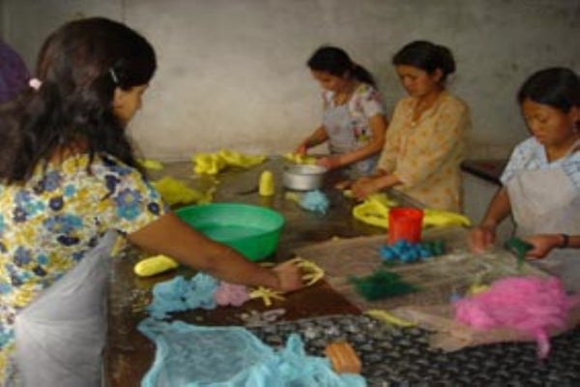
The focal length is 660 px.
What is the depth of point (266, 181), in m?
2.914
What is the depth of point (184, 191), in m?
2.779
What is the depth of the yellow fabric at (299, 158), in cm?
362.7
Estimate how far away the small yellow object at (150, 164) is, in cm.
348.2
